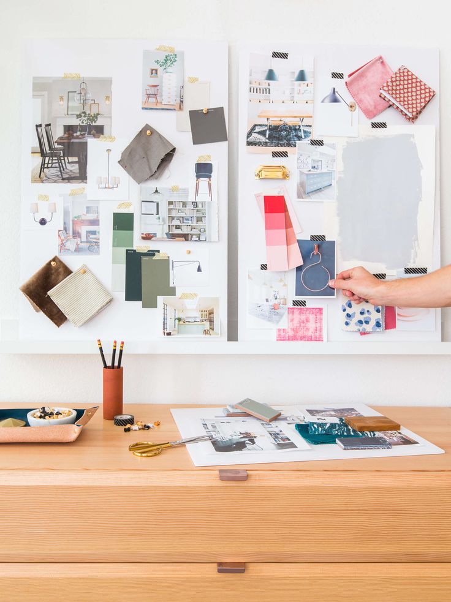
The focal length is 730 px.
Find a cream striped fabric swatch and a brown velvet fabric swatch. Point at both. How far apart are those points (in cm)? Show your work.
Cream striped fabric swatch: at (80, 296), depth: about 181.9 cm
Brown velvet fabric swatch: at (43, 287), depth: about 182.5 cm
Difference across the image: about 9.5 cm
Depth difference = 182.5 - 181.9 = 0.6 cm
Distance = sqrt(difference across the image^2 + depth difference^2) = sqrt(9.5^2 + 0.6^2) = 9.5 cm
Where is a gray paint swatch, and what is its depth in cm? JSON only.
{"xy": [380, 201], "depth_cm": 184.7}
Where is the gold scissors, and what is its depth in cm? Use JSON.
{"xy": [159, 447], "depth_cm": 152.3}
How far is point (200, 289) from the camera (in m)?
1.846
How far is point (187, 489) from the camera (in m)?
1.431
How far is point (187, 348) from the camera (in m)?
1.819
